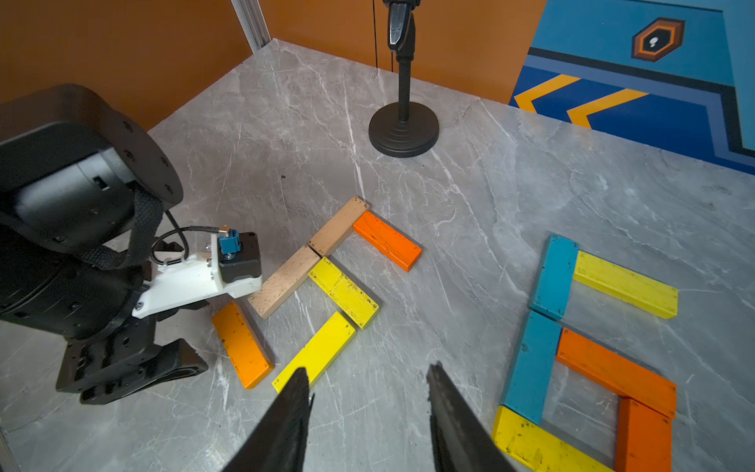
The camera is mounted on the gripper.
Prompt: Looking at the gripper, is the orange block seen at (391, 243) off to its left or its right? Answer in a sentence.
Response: The side of the gripper that the orange block seen at (391, 243) is on is the right.

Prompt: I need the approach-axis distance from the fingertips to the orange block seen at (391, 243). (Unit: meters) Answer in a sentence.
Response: Along the gripper's pointing direction, the orange block seen at (391, 243) lies ahead of the fingertips by 0.224 m.

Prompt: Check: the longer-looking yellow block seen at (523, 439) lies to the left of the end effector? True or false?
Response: false

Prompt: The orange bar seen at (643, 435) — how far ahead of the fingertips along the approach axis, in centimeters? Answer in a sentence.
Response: The remaining forward travel before the fingers are even with the orange bar seen at (643, 435) is 6.3 cm.

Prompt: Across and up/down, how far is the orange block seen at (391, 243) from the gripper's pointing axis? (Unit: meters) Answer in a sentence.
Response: The alignment correction needed for the orange block seen at (391, 243) in the gripper frame is 0.025 m right and 0.071 m down.

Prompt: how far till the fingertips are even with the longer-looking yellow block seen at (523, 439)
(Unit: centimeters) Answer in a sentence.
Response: The approach depth from the fingertips to the longer-looking yellow block seen at (523, 439) is about 6.4 cm.

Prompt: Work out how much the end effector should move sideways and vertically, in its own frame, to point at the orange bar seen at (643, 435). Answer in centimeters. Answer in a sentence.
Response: To center the orange bar seen at (643, 435) on the tool axis, the gripper moves 22.3 cm right and 14.8 cm down.

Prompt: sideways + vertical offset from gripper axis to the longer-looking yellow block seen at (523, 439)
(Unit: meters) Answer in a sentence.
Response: The alignment correction needed for the longer-looking yellow block seen at (523, 439) in the gripper's frame is 0.128 m right and 0.157 m down.

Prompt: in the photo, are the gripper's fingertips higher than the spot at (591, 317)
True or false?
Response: False.

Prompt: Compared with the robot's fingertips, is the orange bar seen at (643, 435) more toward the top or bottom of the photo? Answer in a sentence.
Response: The orange bar seen at (643, 435) is nearer the bottom of the photo than the robot's fingertips.

